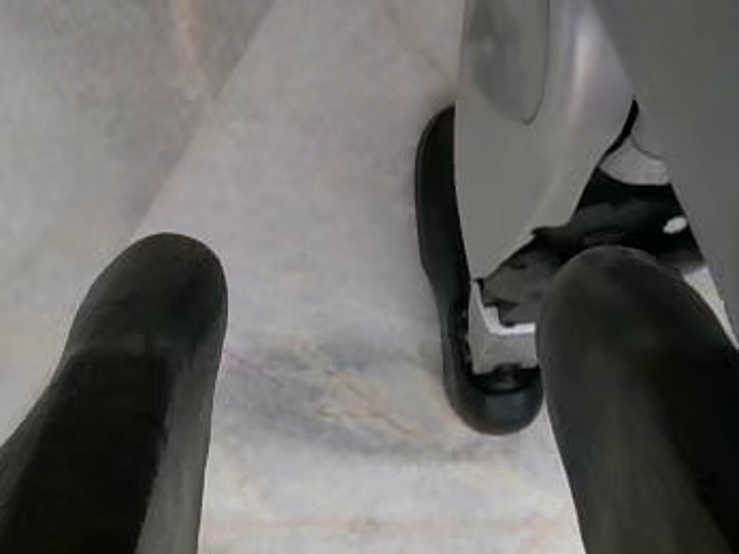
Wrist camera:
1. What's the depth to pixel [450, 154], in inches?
20.2
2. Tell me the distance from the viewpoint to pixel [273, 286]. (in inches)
21.4
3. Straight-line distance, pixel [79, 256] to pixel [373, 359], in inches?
7.8
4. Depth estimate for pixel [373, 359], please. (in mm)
552
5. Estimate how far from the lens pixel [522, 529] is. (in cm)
56.8
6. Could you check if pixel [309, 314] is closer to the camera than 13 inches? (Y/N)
N
